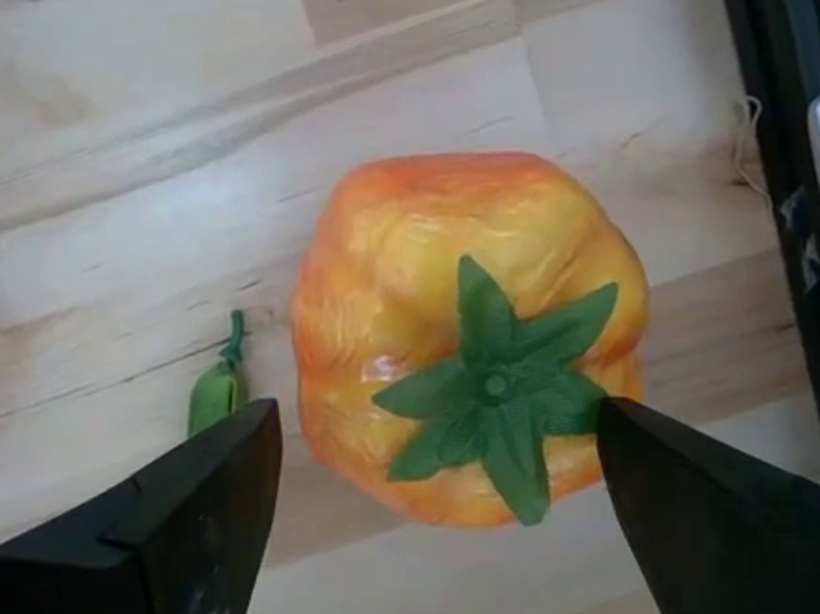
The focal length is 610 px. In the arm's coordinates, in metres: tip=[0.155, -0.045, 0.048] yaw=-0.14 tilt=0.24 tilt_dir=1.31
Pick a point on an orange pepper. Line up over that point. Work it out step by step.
Orange pepper: at (474, 336)
Spot straight below the gripper: (444, 426)
Gap right in the picture ≈ 0.005 m
Gap up in the picture ≈ 0.017 m
Picture right, in the arm's axes = (cos(yaw), sin(yaw)) = (cos(-0.14), sin(-0.14)) = (0.990, -0.140)
Picture up, in the arm's axes = (-sin(yaw), cos(yaw)) = (0.140, 0.990)
Move = gap right × picture right + gap up × picture up = 0.005 × (0.990, -0.140) + 0.017 × (0.140, 0.990) = (0.007, 0.016) m
New position = tip + move = (0.155, -0.045) + (0.007, 0.016) = (0.162, -0.029) m
Length of the move = √(0.007² + 0.016²) = 0.017 m
Lined up before moving (within 0.02 m)? 0.017 < 0.02, so yes
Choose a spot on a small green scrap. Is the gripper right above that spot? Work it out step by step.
Small green scrap: at (212, 394)
Spot straight below the gripper: (444, 426)
Gap right in the picture ≈ -0.056 m
Gap up in the picture ≈ -0.007 m (measured parallel to the ground, though from here the point appears above the landing spot)
Picture right, in the arm's axes = (cos(yaw), sin(yaw)) = (cos(-0.14), sin(-0.14)) = (0.990, -0.140)
Picture up, in the arm's axes = (-sin(yaw), cos(yaw)) = (0.140, 0.990)
Move = gap right × picture right + gap up × picture up = -0.056 × (0.990, -0.140) + (-0.007) × (0.140, 0.990) = (-0.056, 0.001) m
New position = tip + move = (0.155, -0.045) + (-0.056, 0.001) = (0.099, -0.044) m
Length of the move = √((-0.056)² + 0.001²) = 0.056 m
Lined up (within 0.02 m)? 0.056 ≥ 0.02, so no
